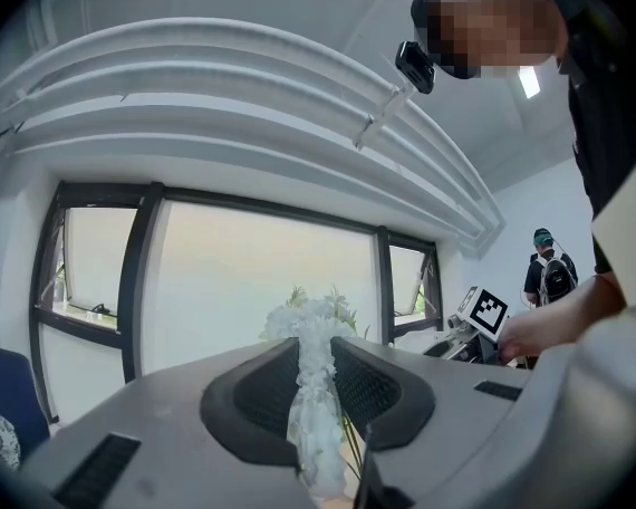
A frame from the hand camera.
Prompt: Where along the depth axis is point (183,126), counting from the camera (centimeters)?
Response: 56.5 cm

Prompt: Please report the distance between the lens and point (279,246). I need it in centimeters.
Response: 105.0 cm

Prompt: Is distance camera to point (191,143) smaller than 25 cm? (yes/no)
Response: no

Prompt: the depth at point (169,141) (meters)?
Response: 0.549 m

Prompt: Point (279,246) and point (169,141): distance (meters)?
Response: 0.848 m

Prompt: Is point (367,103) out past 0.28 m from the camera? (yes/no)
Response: yes

